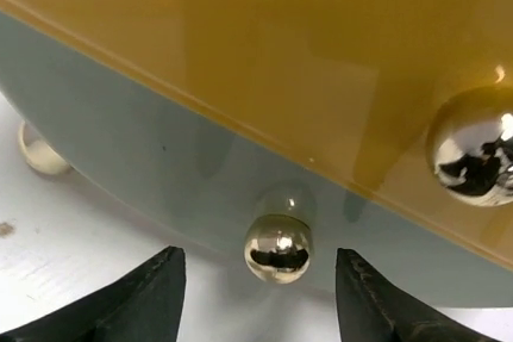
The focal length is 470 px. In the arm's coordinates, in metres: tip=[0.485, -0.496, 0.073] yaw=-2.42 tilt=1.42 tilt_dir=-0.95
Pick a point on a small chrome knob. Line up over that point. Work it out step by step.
Small chrome knob: at (277, 242)
Going straight down, the gripper lands at: (258, 257)
Error right in the picture: about 0.000 m
Error up in the picture: about 0.000 m
Picture right, in the arm's axes = (cos(yaw), sin(yaw)) = (cos(-2.42), sin(-2.42)) = (-0.751, -0.661)
Picture up, in the arm's axes = (-sin(yaw), cos(yaw)) = (0.661, -0.751)
Move = error right * picture right + error up * picture up = 0.000 * (-0.751, -0.661) + 0.000 * (0.661, -0.751) = (0.000, 0.000) m
New position = tip + move = (0.485, -0.496) + (0.000, 0.000) = (0.485, -0.496) m
Length of the move = sqrt(0.000^2 + 0.000^2) = 0.000 m
Already lined up (within 0.02 m)? 0.000 < 0.02, so yes
